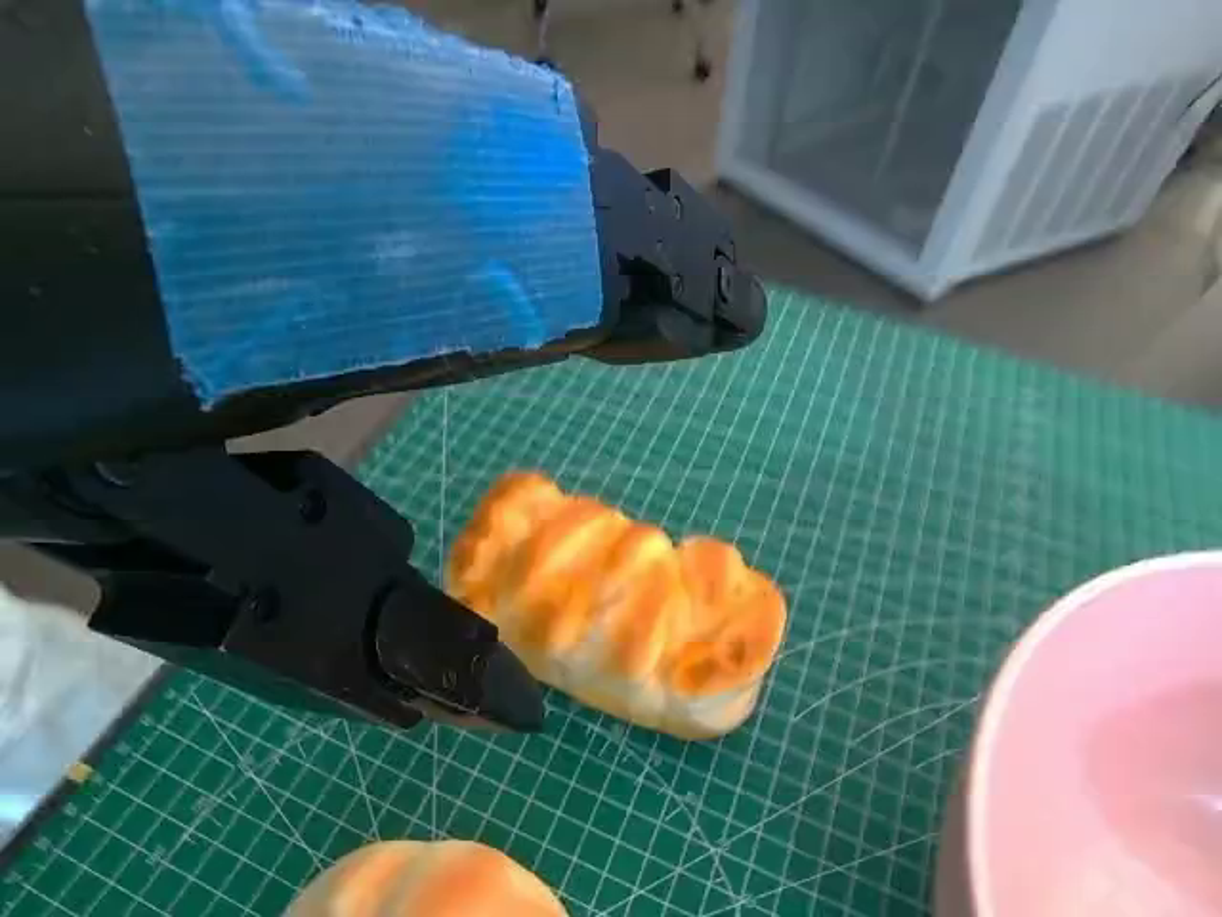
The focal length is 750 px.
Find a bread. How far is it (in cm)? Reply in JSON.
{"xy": [659, 631], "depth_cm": 21.3}
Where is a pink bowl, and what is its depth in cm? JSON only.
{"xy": [1083, 812], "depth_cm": 21.5}
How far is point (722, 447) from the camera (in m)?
0.320
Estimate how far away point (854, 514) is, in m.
0.300
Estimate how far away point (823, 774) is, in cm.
23.4
